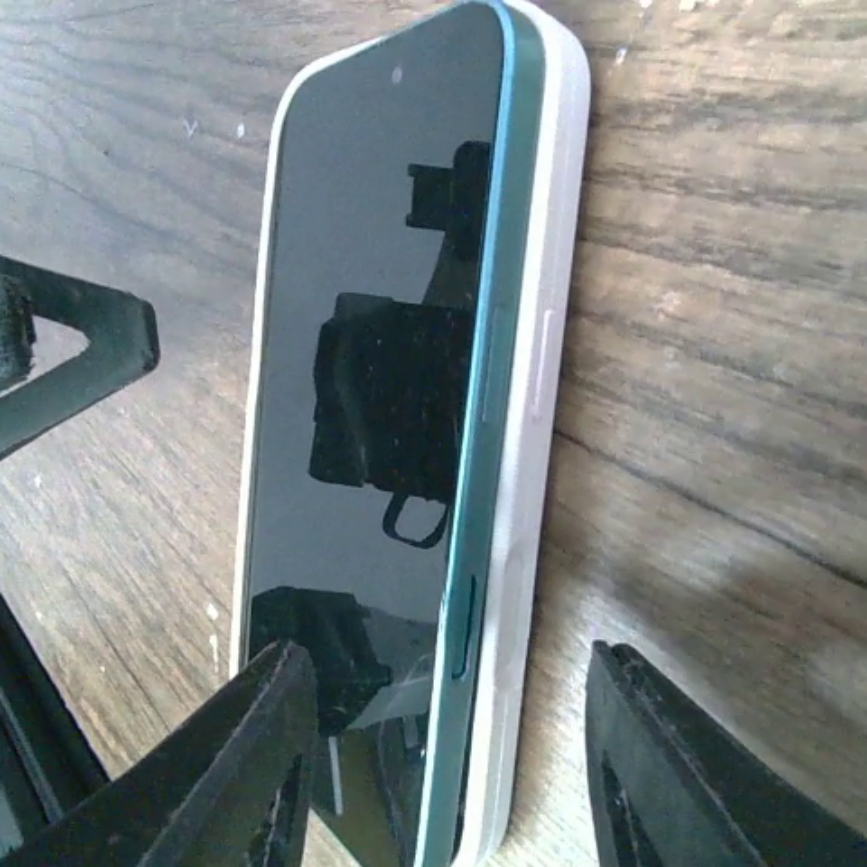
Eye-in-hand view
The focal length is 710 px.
From the viewpoint of this photo, the white case at (564, 109) is 10.3 cm away.
Compared with the jaws, the white case at (564, 109) is off to the right.
Aiming the end effector at the white case at (564, 109) requires, in the camera image, a move up.
